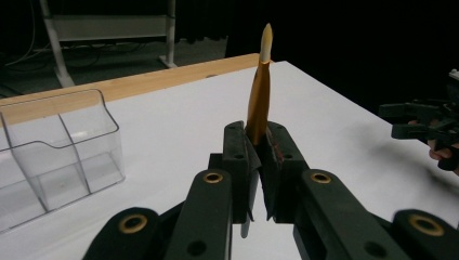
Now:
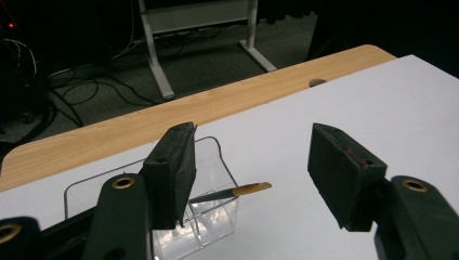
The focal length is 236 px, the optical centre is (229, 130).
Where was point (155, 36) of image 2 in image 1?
[63, 45]
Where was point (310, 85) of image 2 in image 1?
[205, 77]
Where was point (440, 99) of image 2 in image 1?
[299, 89]
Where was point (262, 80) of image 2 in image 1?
[165, 74]
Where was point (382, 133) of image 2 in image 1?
hidden
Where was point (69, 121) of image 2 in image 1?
out of view
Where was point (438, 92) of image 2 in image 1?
[299, 85]
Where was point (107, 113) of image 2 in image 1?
out of view
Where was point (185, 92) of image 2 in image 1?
hidden
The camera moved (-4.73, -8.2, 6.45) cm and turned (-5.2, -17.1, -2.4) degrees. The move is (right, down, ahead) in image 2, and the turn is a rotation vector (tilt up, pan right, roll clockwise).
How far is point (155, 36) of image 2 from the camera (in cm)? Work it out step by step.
Same point in image 1: (63, 45)
Lens distortion: small
With the camera's turn undone = (63, 45) rotated by (5.2, 17.1, 2.4) degrees = (152, 29)
Parallax in y = 29 - 36 = -7 px, too small to triangulate
Depth by eye ≈ 193.7 cm
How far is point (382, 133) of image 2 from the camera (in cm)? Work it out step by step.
Same point in image 1: hidden, so can't triangulate
Depth by eye ≈ 37.1 cm
